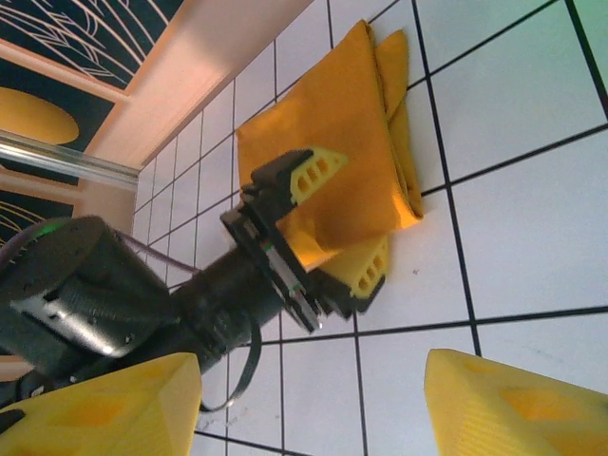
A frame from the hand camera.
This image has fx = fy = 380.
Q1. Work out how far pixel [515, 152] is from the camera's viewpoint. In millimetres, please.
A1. 246 millimetres

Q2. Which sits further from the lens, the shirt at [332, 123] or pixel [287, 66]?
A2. Pixel [287, 66]

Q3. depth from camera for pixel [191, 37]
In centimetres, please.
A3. 53.2 centimetres

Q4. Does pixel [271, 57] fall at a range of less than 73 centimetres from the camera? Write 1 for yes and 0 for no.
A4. 1

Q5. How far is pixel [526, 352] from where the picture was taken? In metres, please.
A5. 0.219 metres

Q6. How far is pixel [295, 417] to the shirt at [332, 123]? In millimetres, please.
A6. 275 millimetres

